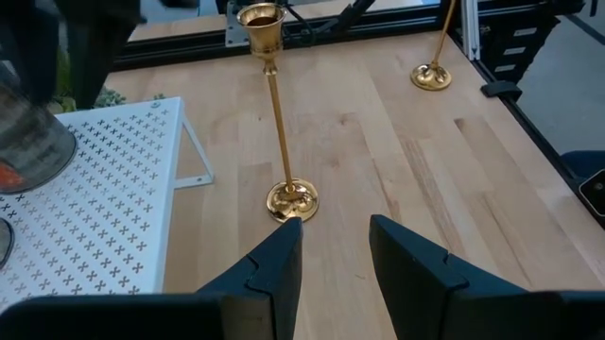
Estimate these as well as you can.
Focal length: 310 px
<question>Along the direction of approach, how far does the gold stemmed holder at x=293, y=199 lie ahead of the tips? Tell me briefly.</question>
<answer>245 millimeters ahead.</answer>
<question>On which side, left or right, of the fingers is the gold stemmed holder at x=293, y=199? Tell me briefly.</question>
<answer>Easy: left.</answer>
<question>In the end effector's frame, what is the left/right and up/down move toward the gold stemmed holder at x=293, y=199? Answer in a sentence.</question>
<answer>It's 25 millimeters to the left and 104 millimeters down.</answer>
